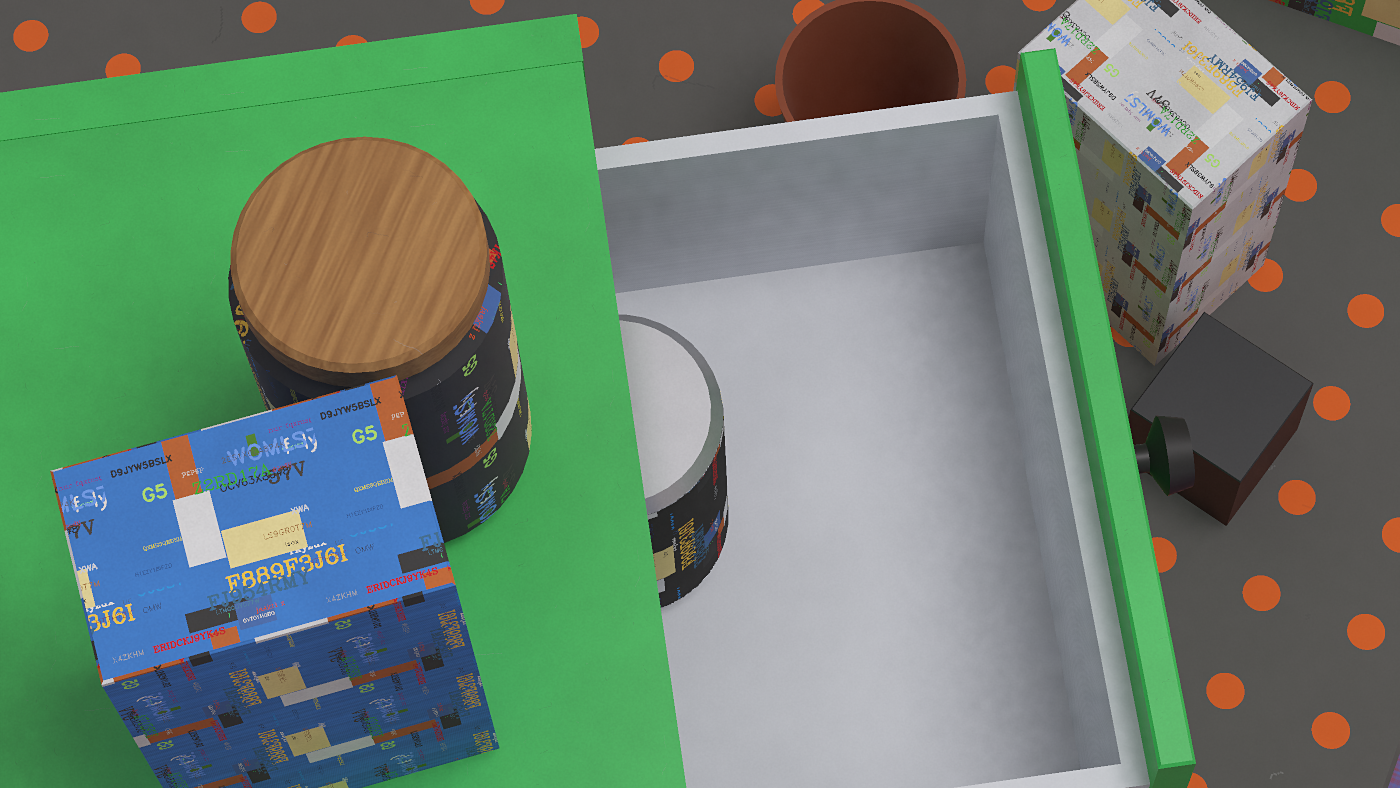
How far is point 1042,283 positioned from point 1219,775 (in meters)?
0.314

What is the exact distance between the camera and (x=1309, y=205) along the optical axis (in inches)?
62.07

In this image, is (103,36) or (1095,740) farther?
(103,36)

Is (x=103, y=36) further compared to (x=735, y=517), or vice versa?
(x=103, y=36)

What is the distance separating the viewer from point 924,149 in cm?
129.6

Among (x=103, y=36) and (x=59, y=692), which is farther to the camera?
(x=103, y=36)

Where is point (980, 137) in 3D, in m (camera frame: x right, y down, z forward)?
(0.098, -0.089, 1.293)

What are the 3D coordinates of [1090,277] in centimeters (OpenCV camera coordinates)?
(12.9, -3.8, 122.6)

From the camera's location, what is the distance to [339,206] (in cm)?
105.5

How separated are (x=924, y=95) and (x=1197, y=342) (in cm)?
16.0

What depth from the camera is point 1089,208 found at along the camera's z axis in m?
1.484

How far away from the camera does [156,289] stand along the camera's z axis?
1211 millimetres

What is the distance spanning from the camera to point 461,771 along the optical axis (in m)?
1.150

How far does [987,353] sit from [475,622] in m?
0.277

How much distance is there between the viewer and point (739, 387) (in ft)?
4.464

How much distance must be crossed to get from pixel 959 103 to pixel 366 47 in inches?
8.08

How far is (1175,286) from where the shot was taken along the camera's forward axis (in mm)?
1473
